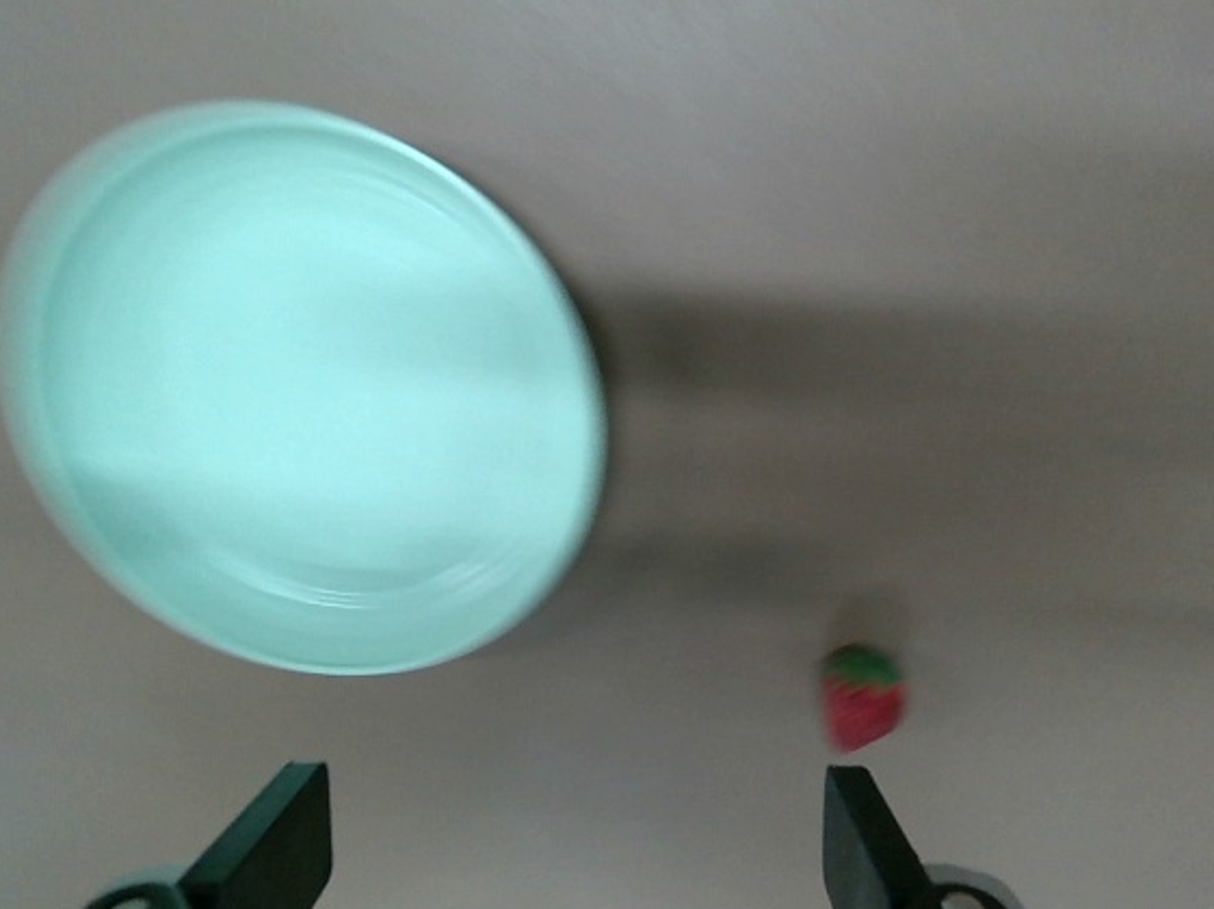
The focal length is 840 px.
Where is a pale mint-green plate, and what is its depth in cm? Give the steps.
Pixel: (301, 390)
Opposite edges: (300, 109), (300, 669)
Apparent size = 669 − 109 = 560 px
Real size ≈ 20.1 cm
Depth = focal length × real size / apparent size = 840 × 20.1 / 560 = 30.1 cm
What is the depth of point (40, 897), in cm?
40.1
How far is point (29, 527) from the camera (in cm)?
33.3
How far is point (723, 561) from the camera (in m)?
0.324
